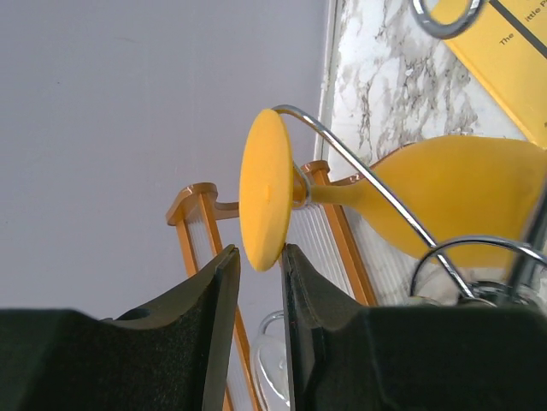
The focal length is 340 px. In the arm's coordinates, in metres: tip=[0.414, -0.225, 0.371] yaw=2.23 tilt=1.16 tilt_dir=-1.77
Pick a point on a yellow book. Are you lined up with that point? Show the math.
Yellow book: at (502, 49)
Going straight down, the gripper lands at: (265, 250)
Gap right in the image ≈ -0.046 m (as if seen from straight overhead; perspective puts the point's pixel right of the landing spot)
Gap up in the image ≈ 0.164 m
Image right, in the arm's axes = (cos(yaw), sin(yaw)) = (cos(2.23), sin(2.23)) = (-0.612, 0.790)
Image up, in the arm's axes = (-sin(yaw), cos(yaw)) = (-0.790, -0.612)
Move = gap right · image right + gap up · image up = -0.046 · (-0.612, 0.790) + 0.164 · (-0.790, -0.612) = (-0.101, -0.137) m
Goal = tip + move = (0.414, -0.225) + (-0.101, -0.137) = (0.313, -0.362) m
Distance to move = √((-0.101)² + (-0.137)²) = 0.170 m
Lined up (within 0.02 m)? 0.170 ≥ 0.02, so no
